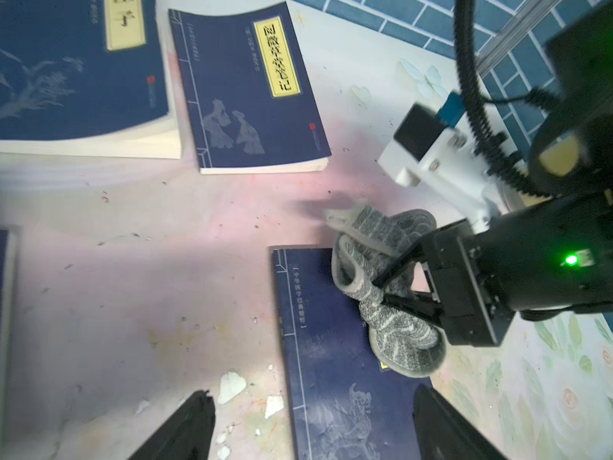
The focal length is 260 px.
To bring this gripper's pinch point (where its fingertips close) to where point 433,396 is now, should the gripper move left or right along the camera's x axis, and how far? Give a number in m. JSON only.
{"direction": "right", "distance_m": 0.038}

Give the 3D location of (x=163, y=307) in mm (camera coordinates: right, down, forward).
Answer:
(-101, 52, 182)

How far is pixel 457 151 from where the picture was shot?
0.553 ft

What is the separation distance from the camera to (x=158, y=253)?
19.5 cm

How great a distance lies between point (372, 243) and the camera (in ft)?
0.689

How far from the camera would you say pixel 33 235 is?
0.171 metres

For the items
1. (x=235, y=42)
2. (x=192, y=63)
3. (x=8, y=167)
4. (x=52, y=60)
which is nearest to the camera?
(x=8, y=167)

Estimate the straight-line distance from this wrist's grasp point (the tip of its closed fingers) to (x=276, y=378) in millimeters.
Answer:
112

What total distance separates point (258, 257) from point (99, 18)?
0.222 meters

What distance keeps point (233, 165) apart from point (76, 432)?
0.198 m

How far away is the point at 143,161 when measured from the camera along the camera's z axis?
21.7 cm

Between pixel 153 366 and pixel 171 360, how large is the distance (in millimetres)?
10

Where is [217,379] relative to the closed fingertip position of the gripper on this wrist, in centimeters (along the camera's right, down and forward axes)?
(-6.5, 4.2, 8.5)

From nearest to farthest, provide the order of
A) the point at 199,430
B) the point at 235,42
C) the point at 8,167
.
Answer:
the point at 199,430 → the point at 8,167 → the point at 235,42

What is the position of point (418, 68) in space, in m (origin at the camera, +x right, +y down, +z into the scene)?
(0.201, -0.268, 0.471)

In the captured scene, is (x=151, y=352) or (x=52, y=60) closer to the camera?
(x=151, y=352)

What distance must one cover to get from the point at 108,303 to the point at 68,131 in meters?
0.115

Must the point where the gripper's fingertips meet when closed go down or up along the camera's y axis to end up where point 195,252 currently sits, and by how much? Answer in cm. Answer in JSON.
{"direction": "up", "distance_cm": 3.8}

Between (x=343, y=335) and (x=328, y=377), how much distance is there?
3.4cm

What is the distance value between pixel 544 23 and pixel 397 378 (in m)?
0.722

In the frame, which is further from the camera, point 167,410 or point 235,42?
point 235,42

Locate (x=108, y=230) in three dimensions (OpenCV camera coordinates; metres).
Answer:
(-0.141, 0.001, 0.188)

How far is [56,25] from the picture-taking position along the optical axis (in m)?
0.216

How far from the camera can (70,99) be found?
7.70 inches

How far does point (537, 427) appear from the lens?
0.273m

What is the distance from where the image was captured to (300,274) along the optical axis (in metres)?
0.223

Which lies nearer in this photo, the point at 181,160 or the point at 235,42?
the point at 181,160
